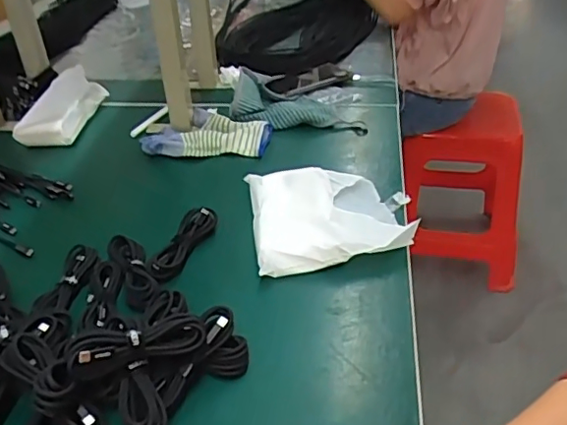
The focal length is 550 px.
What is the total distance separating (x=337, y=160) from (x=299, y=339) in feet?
1.063

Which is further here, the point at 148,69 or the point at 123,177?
the point at 148,69

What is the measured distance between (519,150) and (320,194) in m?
1.102

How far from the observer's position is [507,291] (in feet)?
5.437

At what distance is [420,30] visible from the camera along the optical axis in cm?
123.3

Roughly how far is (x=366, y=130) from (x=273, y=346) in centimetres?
45.3

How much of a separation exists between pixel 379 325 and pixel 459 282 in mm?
1175

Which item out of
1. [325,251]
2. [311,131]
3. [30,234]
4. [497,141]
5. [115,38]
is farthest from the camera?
[497,141]

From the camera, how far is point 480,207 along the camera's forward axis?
2.140 m

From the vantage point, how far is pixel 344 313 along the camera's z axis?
1.755 ft

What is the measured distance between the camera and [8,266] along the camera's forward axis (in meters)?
0.617

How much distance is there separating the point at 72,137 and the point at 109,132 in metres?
0.058

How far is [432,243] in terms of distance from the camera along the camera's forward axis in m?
1.570

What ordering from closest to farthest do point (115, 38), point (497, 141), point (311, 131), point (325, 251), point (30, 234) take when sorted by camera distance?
1. point (325, 251)
2. point (30, 234)
3. point (311, 131)
4. point (115, 38)
5. point (497, 141)

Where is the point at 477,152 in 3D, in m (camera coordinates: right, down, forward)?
(0.528, -0.162, 1.504)

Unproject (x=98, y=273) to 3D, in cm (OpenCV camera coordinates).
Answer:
(-19.4, 6.3, 57.7)

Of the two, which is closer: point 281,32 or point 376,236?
point 376,236

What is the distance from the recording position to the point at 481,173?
195.0cm

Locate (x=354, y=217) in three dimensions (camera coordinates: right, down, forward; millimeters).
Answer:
(82, 6, 642)

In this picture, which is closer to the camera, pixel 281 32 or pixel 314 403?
pixel 314 403

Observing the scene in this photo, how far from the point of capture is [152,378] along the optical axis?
0.451 m

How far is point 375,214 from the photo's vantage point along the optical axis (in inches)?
25.95

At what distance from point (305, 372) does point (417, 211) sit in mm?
1647
